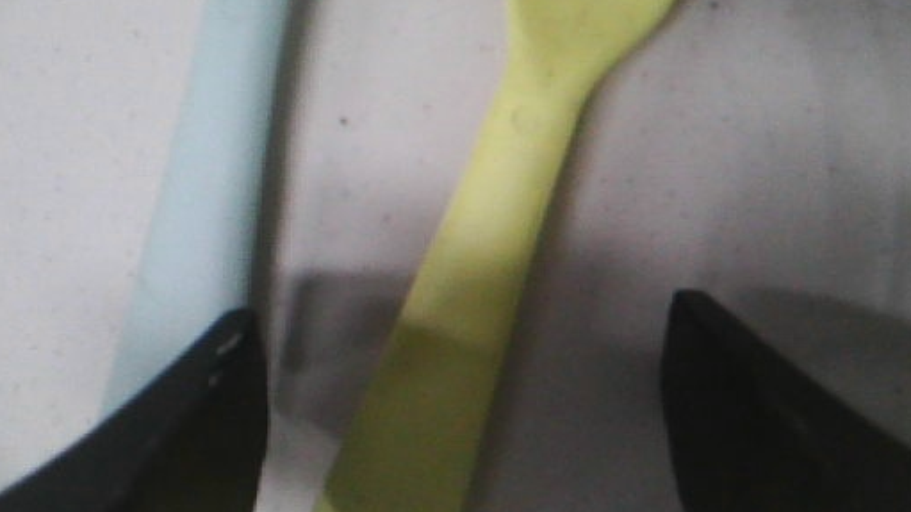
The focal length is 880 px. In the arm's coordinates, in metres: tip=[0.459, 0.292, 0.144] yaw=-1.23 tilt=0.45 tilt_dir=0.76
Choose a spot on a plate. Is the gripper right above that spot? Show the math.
Plate: pixel (812, 152)
Where the gripper would land: (482, 368)
Gap right in the image ≈ 0.044 m
Gap up in the image ≈ 0.028 m
Image right, in the arm's axes = (cos(yaw), sin(yaw)) = (cos(-1.23), sin(-1.23)) = (0.334, -0.942)
Image up, in the arm's axes = (-sin(yaw), cos(yaw)) = (0.942, 0.334)
Move = gap right · image right + gap up · image up = 0.044 · (0.334, -0.942) + 0.028 · (0.942, 0.334) = (0.041, -0.032) m
Goal = tip + move = (0.459, 0.292) + (0.041, -0.032) = (0.500, 0.260) m
Distance to move = √(0.041² + (-0.032)²) = 0.052 m
Lined up (within 0.02 m)? 0.052 ≥ 0.02, so no
